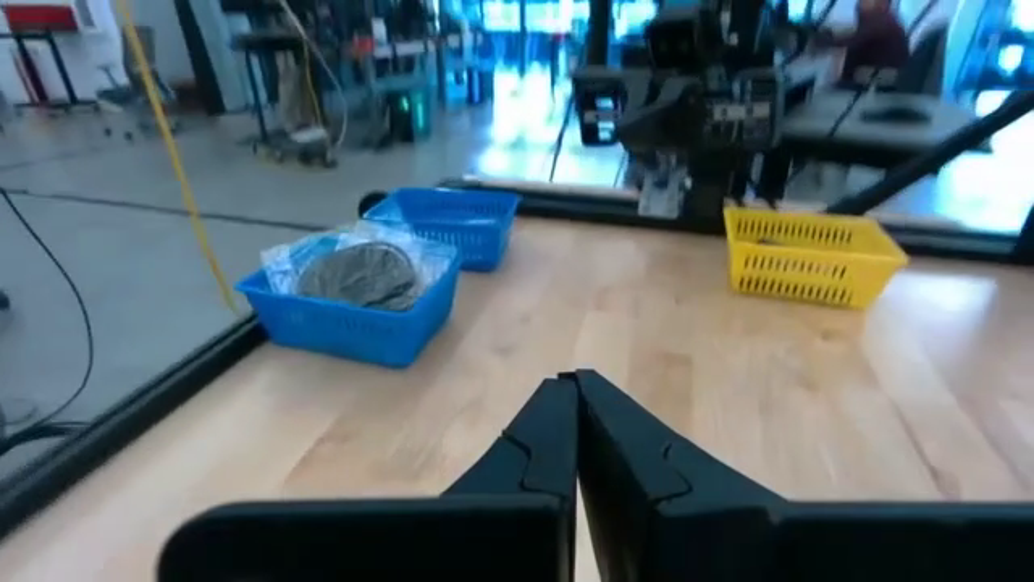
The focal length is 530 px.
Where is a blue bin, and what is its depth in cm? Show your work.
Location: (375, 337)
Opposite edges: (263, 323), (450, 311)
Apparent span = sqrt((450 - 263)^2 + (323 - 311)^2) = 187 px
Actual span ≈ 15.4 cm
Distance = focal length * actual span / apparent span = 530 * 15.4 / 187 = 43.6 cm
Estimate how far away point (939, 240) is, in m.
0.601
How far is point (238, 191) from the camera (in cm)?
310.6
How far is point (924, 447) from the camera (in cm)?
33.2
